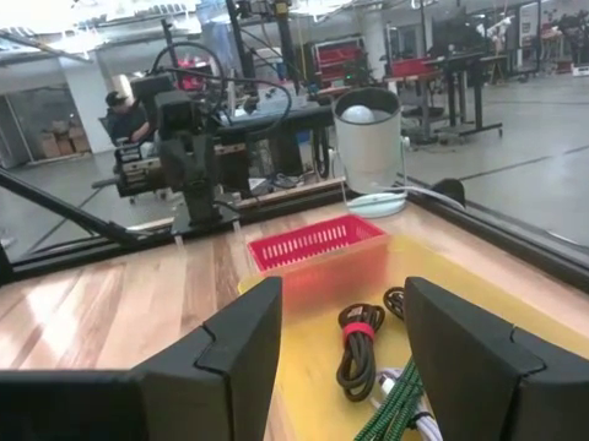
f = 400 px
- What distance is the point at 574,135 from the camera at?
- around 137.1in
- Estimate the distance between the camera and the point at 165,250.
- around 27.9in
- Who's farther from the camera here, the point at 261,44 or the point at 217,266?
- the point at 261,44
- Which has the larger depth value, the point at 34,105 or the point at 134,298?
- the point at 34,105
